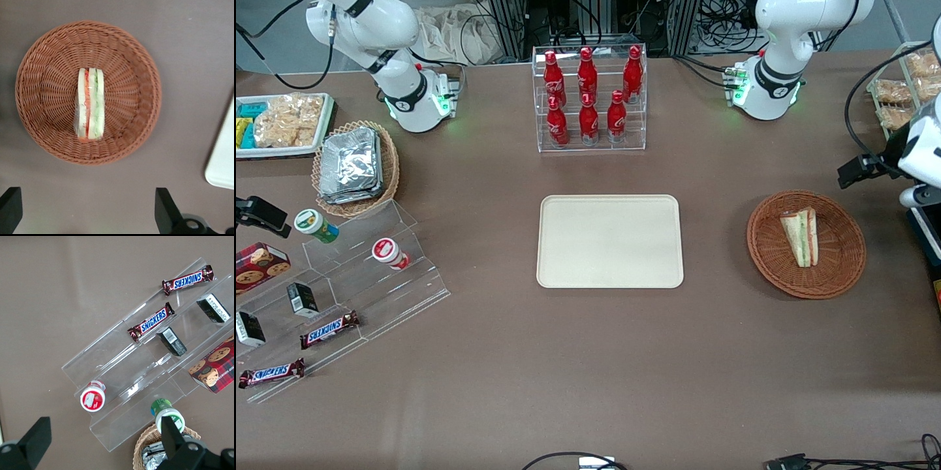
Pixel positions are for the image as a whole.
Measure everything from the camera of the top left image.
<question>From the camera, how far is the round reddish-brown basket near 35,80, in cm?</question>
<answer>47.7 cm</answer>
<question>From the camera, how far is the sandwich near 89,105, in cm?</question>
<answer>42.7 cm</answer>
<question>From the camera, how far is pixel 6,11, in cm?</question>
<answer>45.9 cm</answer>
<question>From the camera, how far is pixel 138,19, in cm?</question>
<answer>46.7 cm</answer>
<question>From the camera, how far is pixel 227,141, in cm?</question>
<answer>53.8 cm</answer>
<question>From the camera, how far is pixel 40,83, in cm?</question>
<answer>49.0 cm</answer>
